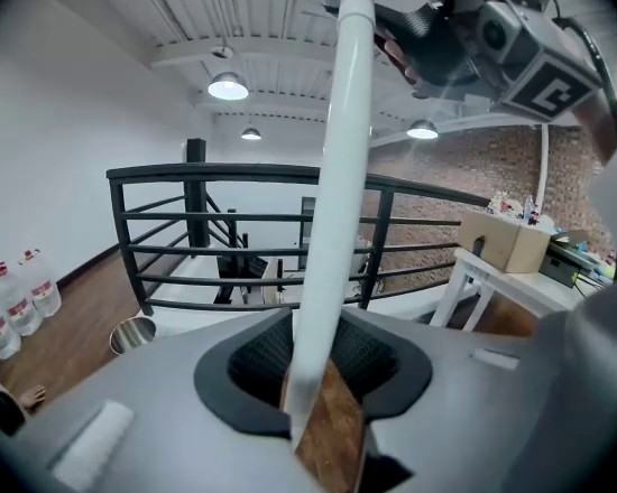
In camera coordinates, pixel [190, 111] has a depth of 264.6 centimetres.
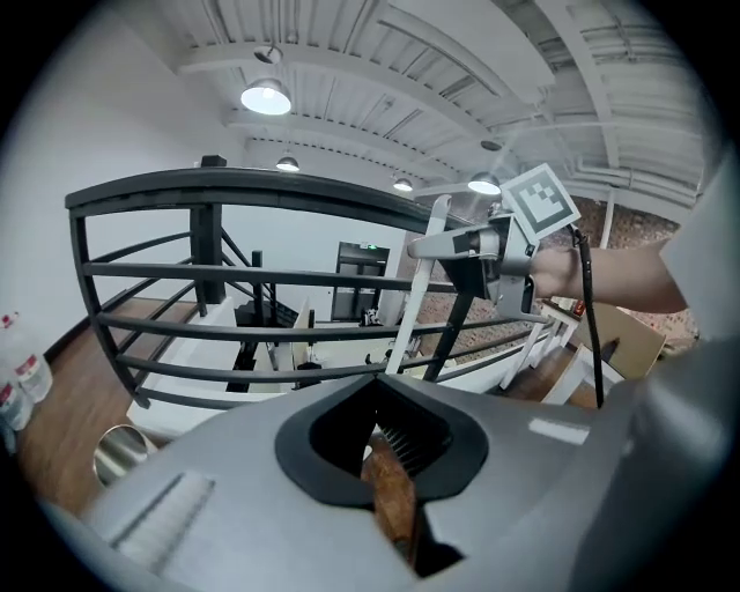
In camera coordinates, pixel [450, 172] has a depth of 404.7 centimetres.
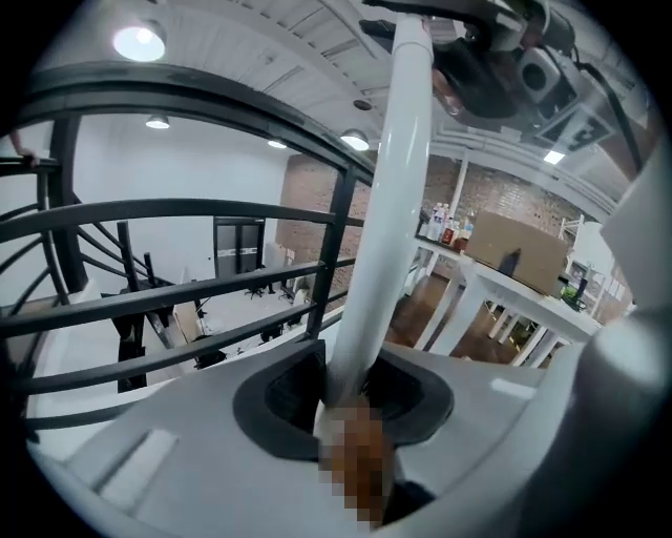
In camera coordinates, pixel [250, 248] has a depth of 590.6 centimetres.
